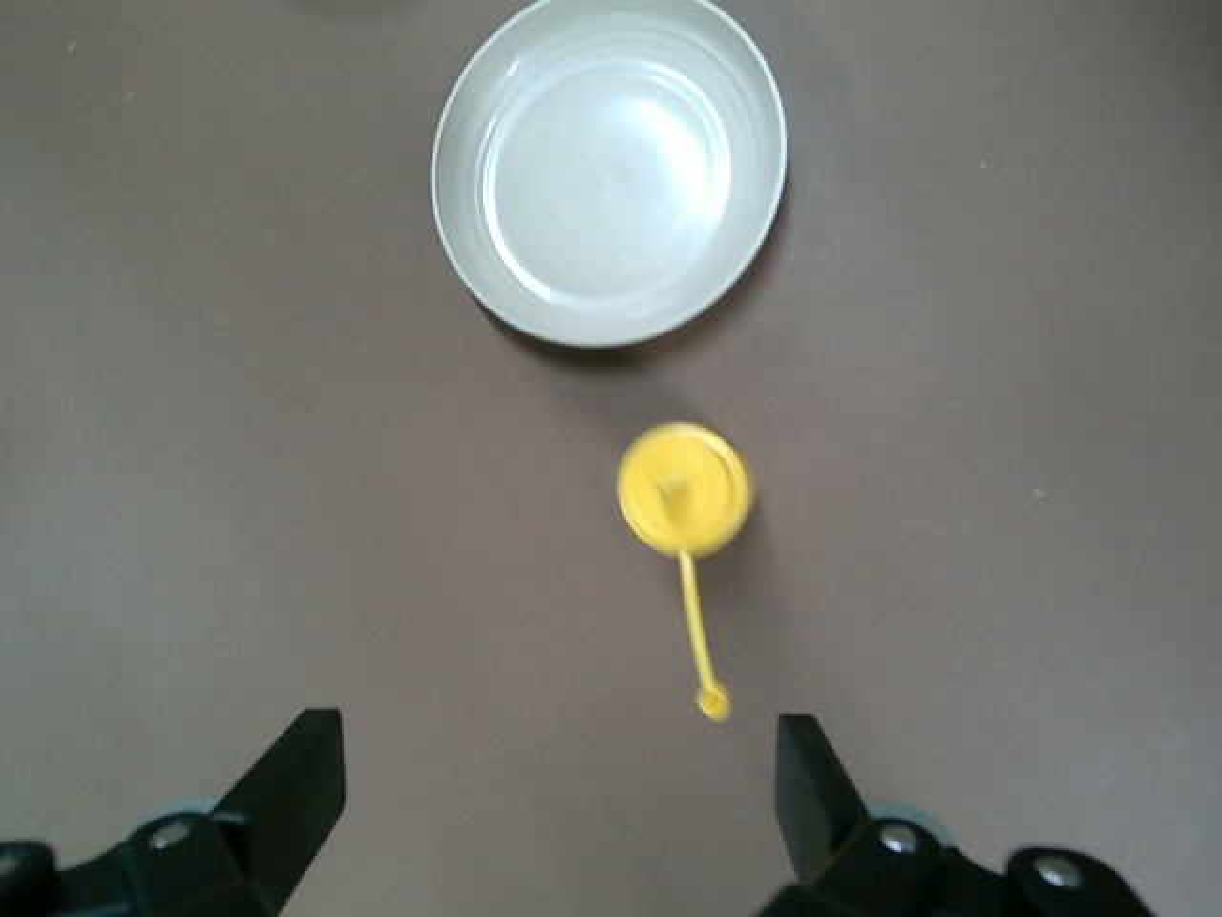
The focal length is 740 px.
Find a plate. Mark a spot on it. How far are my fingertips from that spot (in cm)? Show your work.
Where the fingertips would meet: at (567, 730), depth ≈ 16.4 cm
Plate: at (608, 151), depth ≈ 41.5 cm
Ahead = object depth − fingertip depth = 41.5 − 16.4 = 25.1 cm
Right of the fingertips ≈ 0.7 cm
Down from the fingertips ≈ -23.4 cm
Total distance = √(ahead² + right² + down²) = √(25.1² + 0.7² + (-23.4)²) = 34.3 cm
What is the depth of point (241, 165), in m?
0.479
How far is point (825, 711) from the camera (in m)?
0.392
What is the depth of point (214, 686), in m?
0.481
